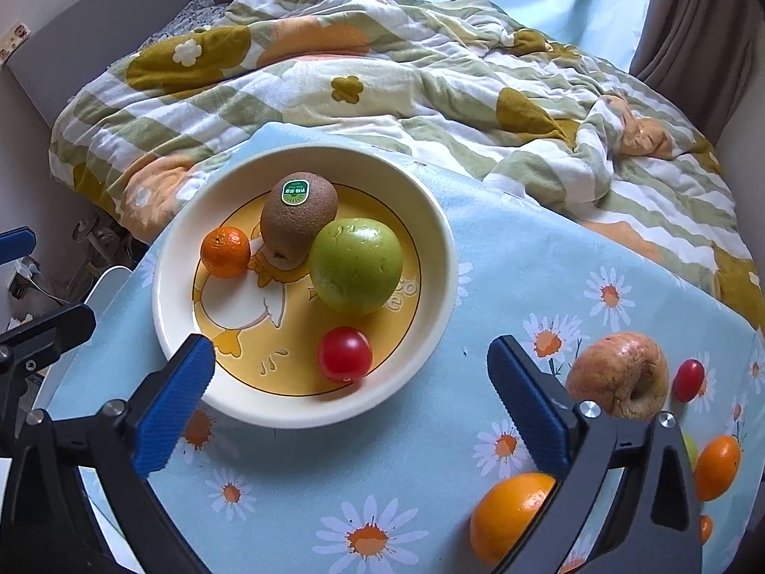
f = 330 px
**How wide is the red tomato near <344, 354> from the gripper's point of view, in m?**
I'd put it at 0.030 meters.

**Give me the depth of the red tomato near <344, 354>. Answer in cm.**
Roughly 16.5 centimeters.

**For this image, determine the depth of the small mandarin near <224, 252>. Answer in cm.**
20.3 centimeters or so.

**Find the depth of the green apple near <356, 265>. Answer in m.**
It's about 0.167 meters away.

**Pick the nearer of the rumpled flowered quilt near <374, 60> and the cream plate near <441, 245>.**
The nearer one is the cream plate.

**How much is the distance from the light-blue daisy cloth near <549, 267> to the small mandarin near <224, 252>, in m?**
About 0.233 meters.

